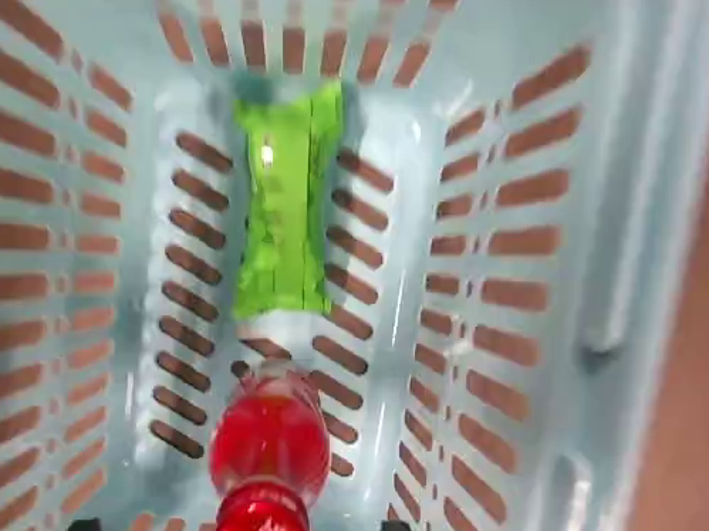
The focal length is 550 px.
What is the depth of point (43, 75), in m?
0.211
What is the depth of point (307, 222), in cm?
28.3
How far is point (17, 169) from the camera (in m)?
0.205
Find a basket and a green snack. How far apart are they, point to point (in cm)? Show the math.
Basket: pixel (40, 195), depth ≈ 22.2 cm
Green snack: pixel (293, 138), depth ≈ 27.7 cm
Difference in the image plane ≈ 11.3 cm
Depth difference = 27.7 - 22.2 = 5.5 cm
Distance = √(difference in the image plane² + depth difference²) = √(11.3² + 5.5²) = 12.6 cm
